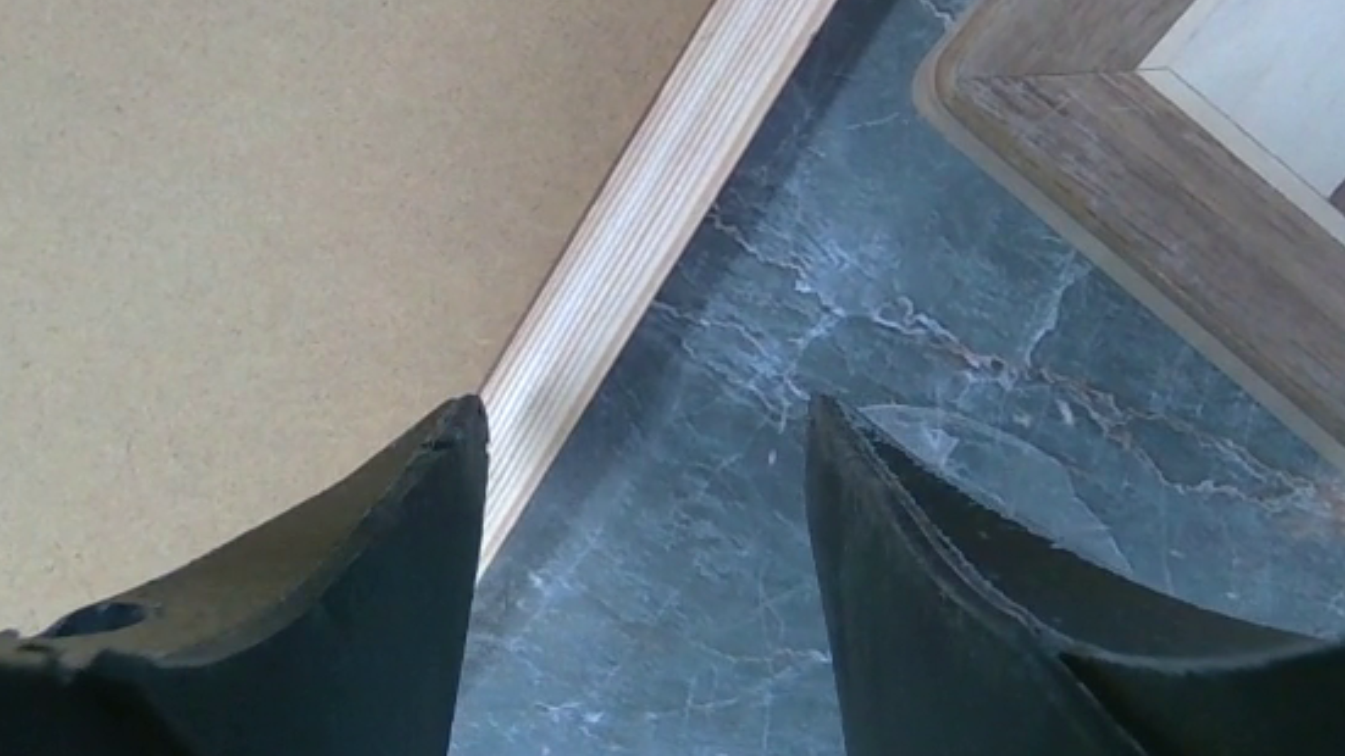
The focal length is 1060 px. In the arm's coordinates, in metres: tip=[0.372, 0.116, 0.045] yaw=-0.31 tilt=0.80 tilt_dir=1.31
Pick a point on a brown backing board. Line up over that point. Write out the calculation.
Brown backing board: at (164, 13)
Spot straight below the gripper: (656, 376)
Offset right in the image ≈ -0.081 m
Offset up in the image ≈ 0.061 m
Image right, in the arm's axes = (cos(yaw), sin(yaw)) = (cos(-0.31), sin(-0.31)) = (0.952, -0.305)
Image up, in the arm's axes = (-sin(yaw), cos(yaw)) = (0.305, 0.952)
Move = offset right × image right + offset up × image up = -0.081 × (0.952, -0.305) + 0.061 × (0.305, 0.952) = (-0.059, 0.083) m
Target = tip + move = (0.372, 0.116) + (-0.059, 0.083) = (0.313, 0.199) m
Distance to move = √((-0.059)² + 0.083²) = 0.102 m
Lined up already (within 0.02 m)? 0.102 ≥ 0.02, so no
